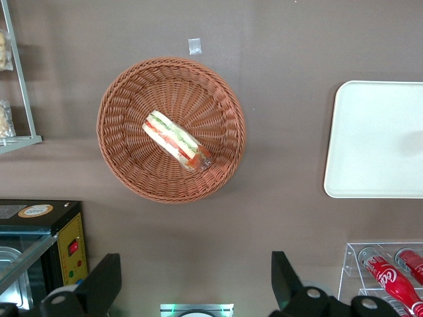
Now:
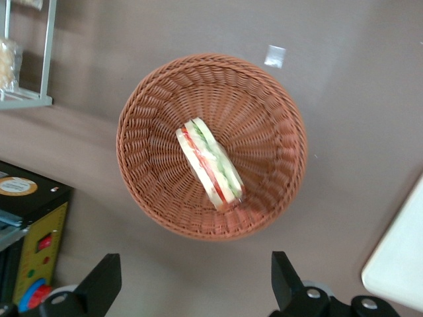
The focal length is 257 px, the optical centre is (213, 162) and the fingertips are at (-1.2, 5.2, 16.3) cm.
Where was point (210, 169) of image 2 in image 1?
[173, 141]
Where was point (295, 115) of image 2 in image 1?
[221, 83]
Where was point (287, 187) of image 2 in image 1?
[237, 138]
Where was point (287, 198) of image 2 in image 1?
[240, 145]
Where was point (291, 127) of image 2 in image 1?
[222, 92]
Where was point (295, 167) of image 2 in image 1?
[236, 121]
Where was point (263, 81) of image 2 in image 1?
[189, 66]
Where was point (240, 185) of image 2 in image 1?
[197, 144]
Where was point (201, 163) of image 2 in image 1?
[166, 140]
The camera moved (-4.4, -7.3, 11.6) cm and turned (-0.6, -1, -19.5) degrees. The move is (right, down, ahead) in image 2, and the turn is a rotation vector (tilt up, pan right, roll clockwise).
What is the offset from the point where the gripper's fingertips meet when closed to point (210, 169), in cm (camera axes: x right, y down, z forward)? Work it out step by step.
In image 1: (173, 141)
Lens distortion: small
With the camera's turn undone = (173, 141) rotated by (0.6, 1, 19.5) degrees = (187, 127)
Disparity in y = 127 - 169 = -42 px
Pixels from centre = 127 - 162 = -35 px
Depth = (focal length * move down - pixels from centre * move ahead) / disparity = (257 * (-7.3) - (-35) * 11.6) / (-42) = (-1876.1 - (-406)) / (-42) = -1470.1 / (-42) = 35.0 cm
Right of the camera = (x - centre x) * depth / focal length = (210 - 213) * 35.0 / 257 = -0.4 cm
Down from the camera = (y - centre y) * depth / focal length = (169 - 162) * 35.0 / 257 = 1.0 cm
From the fingertips = (right, down, depth) - fingertips = (-0.4, 1.0, 35.0) - (-1.2, 5.2, 16.3) = (0.8, -4.2, 18.7) cm
Would the fingertips close on that exact spot? no
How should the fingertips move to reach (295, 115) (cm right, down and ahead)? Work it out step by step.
In image 1: (221, 83)
Lens distortion: small
With the camera's turn undone = (221, 83) rotated by (0.6, 1, 19.5) degrees = (252, 88)
Disparity in x = 252 - 295 = -43 px
Pixels from centre = 252 - 213 = 39 px
Depth = (focal length * move right - pixels from centre * move ahead) / disparity = (257 * (-4.4) - 39 * 11.6) / (-43) = (-1130.8 - 452.4) / (-43) = -1583.2 / (-43) = 36.8 cm
Right of the camera = (x - centre x) * depth / focal length = (295 - 213) * 36.8 / 257 = 11.7 cm
Down from the camera = (y - centre y) * depth / focal length = (115 - 162) * 36.8 / 257 = -6.7 cm
From the fingertips = (right, down, depth) - fingertips = (11.7, -6.7, 36.8) - (-1.2, 5.2, 16.3) = (12.9, -11.9, 20.5) cm
Would the fingertips close on that exact spot? no
